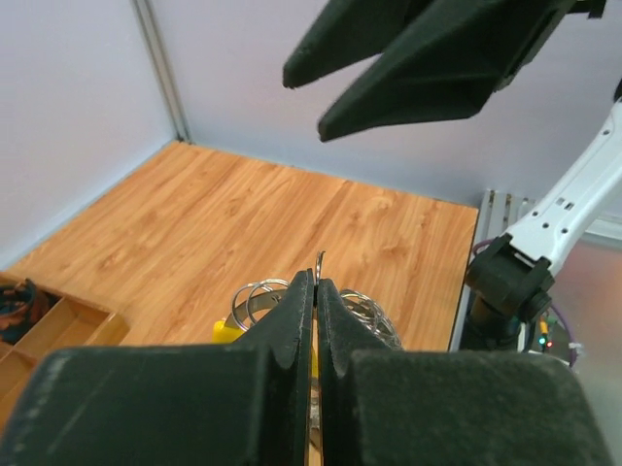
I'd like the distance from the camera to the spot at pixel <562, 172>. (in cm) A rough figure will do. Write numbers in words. Sixty-six centimetres.
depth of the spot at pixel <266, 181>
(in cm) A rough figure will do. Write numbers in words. Seventy-nine centimetres.
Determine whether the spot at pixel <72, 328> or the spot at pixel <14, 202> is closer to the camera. The spot at pixel <72, 328>.
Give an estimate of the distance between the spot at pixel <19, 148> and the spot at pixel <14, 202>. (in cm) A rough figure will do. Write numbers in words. Nine centimetres.
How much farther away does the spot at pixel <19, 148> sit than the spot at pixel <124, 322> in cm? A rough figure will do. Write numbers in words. Eleven centimetres.
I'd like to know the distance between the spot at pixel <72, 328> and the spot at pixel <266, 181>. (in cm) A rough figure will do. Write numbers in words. Forty-three centimetres.
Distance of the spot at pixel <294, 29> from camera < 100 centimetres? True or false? True.
